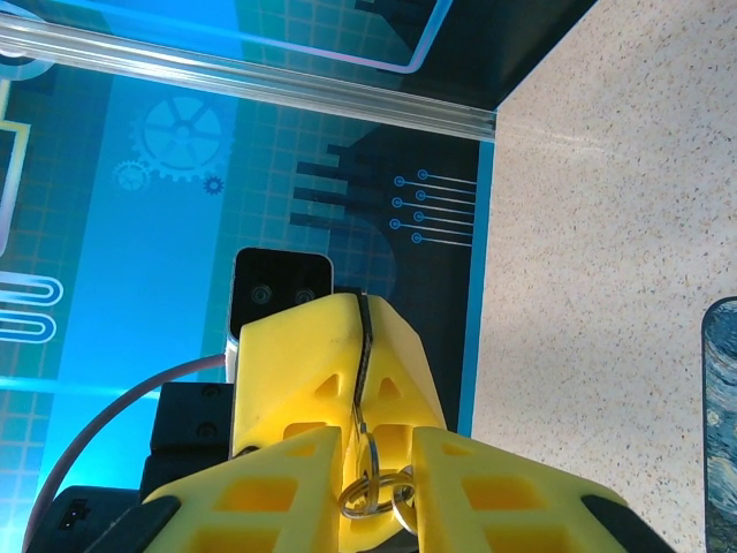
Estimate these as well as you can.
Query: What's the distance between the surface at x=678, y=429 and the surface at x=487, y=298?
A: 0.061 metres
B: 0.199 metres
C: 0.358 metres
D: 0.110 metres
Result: C
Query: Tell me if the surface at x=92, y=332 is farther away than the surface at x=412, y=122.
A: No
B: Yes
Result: A
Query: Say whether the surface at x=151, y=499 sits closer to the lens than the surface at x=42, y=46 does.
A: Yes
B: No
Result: A
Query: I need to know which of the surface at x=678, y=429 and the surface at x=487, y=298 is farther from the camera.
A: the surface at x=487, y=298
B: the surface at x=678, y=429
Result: A
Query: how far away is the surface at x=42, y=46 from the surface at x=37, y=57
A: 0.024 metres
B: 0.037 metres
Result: A
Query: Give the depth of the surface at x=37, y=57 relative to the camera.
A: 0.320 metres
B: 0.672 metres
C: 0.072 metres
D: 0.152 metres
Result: B
